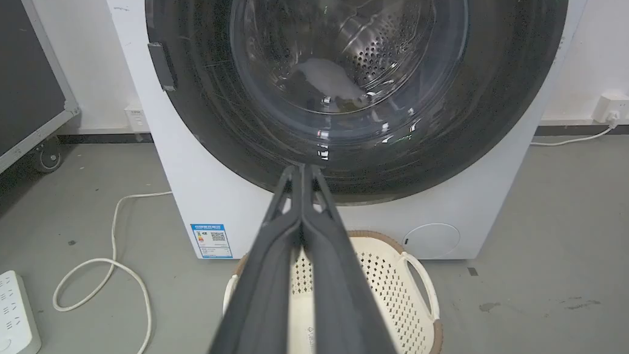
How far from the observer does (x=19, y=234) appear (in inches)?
30.90

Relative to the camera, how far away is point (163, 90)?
15.15 inches

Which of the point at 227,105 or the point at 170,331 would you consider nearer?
the point at 227,105

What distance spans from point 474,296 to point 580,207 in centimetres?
46.3

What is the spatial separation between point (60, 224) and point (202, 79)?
2.492ft

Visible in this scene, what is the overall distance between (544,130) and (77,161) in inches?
67.21

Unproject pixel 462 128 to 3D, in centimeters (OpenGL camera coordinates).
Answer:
(20.1, 6.6, -40.2)

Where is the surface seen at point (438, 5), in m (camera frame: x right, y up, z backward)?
(0.163, 0.224, -0.372)

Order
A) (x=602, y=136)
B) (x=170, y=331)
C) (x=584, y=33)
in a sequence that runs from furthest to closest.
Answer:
1. (x=602, y=136)
2. (x=584, y=33)
3. (x=170, y=331)

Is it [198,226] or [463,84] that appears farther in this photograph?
[198,226]

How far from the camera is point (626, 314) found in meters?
0.58

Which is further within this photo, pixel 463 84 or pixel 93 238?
pixel 93 238

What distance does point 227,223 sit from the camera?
594 millimetres

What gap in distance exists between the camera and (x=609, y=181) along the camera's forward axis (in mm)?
874

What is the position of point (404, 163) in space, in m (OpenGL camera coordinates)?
(0.132, 0.020, -0.441)

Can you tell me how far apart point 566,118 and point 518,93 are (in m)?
0.93

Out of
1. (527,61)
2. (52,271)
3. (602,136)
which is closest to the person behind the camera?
(527,61)

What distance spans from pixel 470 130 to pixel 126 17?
482 millimetres

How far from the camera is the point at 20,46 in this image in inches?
31.44

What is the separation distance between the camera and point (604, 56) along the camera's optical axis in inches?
35.22

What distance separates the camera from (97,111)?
105.9cm

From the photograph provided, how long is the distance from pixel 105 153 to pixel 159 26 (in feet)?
3.20

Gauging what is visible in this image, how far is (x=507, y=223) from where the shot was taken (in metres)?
0.77
